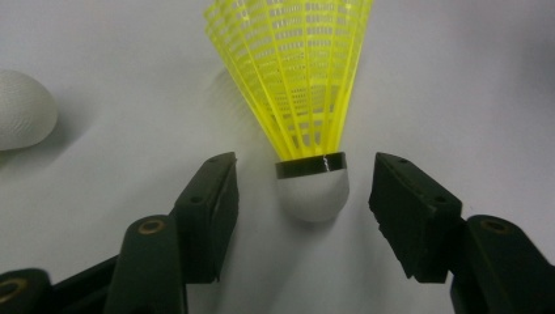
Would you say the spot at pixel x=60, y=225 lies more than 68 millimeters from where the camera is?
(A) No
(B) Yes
B
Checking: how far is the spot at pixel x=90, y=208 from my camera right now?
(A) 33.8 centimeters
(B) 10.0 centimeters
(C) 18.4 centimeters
B
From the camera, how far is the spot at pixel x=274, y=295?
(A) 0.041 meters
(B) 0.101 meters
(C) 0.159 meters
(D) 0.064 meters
B
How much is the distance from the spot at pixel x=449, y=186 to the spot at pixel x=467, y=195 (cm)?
1.0 centimeters
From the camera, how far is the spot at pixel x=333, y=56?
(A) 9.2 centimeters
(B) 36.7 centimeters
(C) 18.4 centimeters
A
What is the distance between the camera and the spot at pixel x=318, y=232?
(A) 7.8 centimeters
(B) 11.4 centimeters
B
